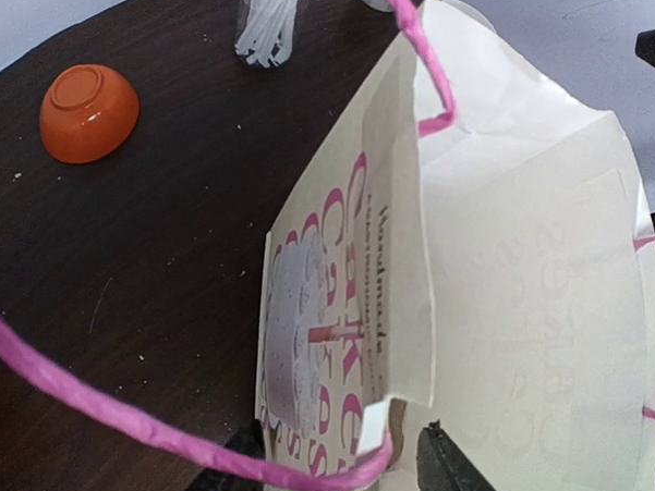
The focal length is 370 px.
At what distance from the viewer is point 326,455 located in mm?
135

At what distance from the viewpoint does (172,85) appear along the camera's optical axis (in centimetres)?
36.6

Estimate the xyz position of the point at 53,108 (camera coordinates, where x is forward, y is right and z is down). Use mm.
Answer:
(271, -266, -135)

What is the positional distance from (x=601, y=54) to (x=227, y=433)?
793 millimetres

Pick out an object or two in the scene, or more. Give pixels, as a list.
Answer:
- pink handle (143, 421)

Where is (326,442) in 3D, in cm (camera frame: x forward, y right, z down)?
(13.7, -0.1, 8.2)

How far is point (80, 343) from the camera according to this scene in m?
0.271

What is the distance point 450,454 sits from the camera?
7.1 cm

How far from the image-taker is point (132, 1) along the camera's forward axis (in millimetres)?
387

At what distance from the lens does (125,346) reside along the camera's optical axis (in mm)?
283

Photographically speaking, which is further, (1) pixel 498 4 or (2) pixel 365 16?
(1) pixel 498 4

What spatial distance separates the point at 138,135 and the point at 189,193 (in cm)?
9.1

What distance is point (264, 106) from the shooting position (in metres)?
0.391

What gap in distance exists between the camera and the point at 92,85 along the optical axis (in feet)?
0.934

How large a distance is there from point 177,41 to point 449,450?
486 millimetres

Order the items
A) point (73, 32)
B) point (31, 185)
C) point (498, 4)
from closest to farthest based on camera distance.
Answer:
point (31, 185) < point (73, 32) < point (498, 4)

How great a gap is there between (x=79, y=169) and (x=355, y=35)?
40.1cm
